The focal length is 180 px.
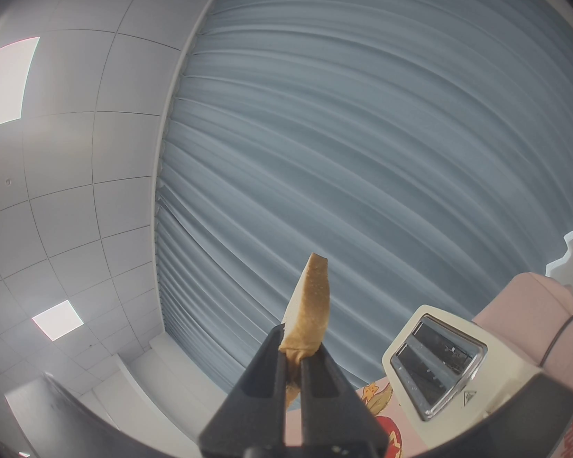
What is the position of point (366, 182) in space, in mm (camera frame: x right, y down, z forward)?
(341, -202, 719)

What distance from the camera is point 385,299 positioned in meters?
0.792

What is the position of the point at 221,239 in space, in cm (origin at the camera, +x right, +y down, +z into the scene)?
(-46.9, 7.0, 125.0)

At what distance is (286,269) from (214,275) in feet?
2.395

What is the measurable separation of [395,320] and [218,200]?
1.313 meters

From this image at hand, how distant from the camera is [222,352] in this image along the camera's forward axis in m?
1.866

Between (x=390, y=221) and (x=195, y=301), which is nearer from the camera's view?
(x=390, y=221)

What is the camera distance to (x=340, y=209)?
0.811 m

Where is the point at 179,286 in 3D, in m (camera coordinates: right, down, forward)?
(-1.291, 0.683, 1.923)

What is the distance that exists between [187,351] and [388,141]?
410.6 centimetres

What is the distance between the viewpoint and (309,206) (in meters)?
0.887

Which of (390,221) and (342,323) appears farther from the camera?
(342,323)

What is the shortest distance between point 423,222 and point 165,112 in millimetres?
2061

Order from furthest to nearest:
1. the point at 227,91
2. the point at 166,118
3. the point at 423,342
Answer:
the point at 166,118 > the point at 227,91 > the point at 423,342

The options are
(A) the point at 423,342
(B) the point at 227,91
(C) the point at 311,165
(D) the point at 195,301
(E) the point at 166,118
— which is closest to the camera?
(A) the point at 423,342

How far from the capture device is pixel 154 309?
253.7 cm

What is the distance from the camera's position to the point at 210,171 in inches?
46.02

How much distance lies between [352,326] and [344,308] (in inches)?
5.92

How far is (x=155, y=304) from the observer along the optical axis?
98.96 inches

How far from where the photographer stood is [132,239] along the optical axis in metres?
1.687

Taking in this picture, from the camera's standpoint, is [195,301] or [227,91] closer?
[227,91]

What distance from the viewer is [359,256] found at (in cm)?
82.1

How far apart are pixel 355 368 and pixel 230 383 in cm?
235.5
